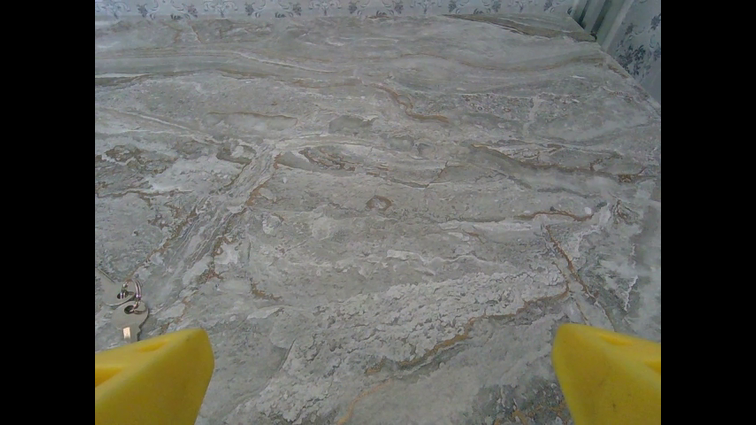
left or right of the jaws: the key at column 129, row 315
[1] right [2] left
2
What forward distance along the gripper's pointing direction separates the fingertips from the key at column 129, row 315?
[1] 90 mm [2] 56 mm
2
